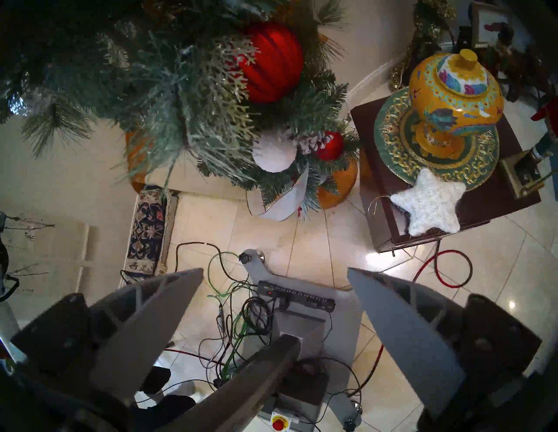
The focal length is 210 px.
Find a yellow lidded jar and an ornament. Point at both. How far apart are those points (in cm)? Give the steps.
Yellow lidded jar: pixel (452, 90), depth ≈ 23.4 cm
Ornament: pixel (428, 205), depth ≈ 32.7 cm
Offset across the image ≈ 15.3 cm
Depth offset = 32.7 - 23.4 = 9.3 cm
Distance = √(offset across the image² + depth offset²) = √(15.3² + 9.3²) = 17.9 cm
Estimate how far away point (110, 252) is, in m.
1.380
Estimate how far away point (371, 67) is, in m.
1.027
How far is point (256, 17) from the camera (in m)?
0.144
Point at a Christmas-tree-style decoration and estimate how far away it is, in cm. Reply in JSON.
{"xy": [180, 90], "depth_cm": 14.4}
